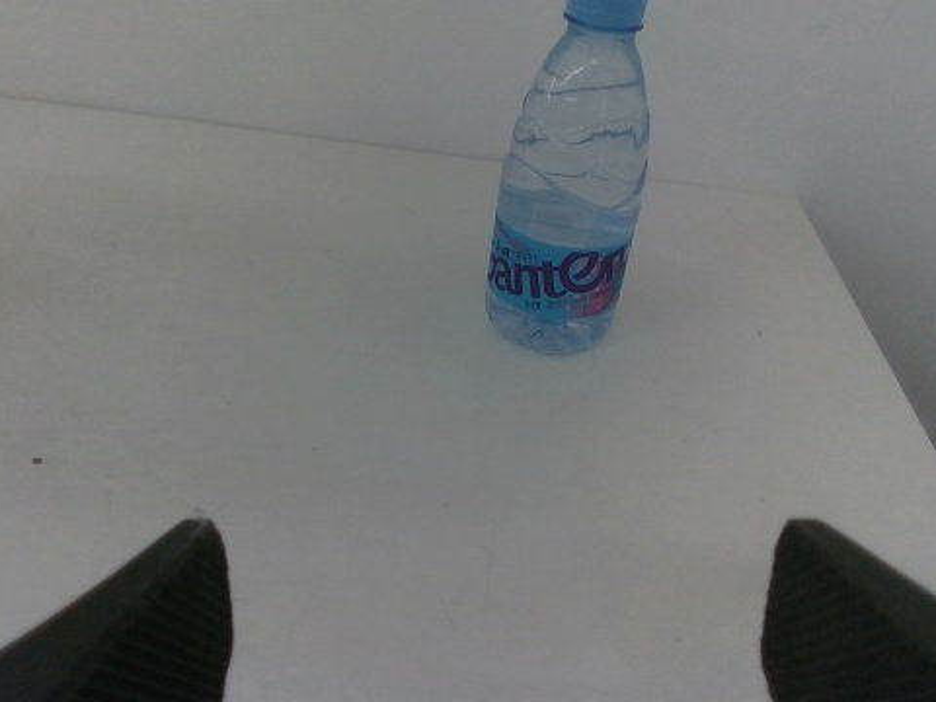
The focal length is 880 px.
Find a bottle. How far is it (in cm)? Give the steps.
Location: (576, 164)
Edges: (506, 160), (642, 185)
Span in the image = √((642 - 506)² + (185 - 160)²) = 138 px
Real span ≈ 6.2 cm
Distance = focal length · real span / span in the image = 880 · 6.2 / 138 = 39.5 cm
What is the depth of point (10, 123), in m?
0.58
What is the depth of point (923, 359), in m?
0.71
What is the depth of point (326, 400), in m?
0.38
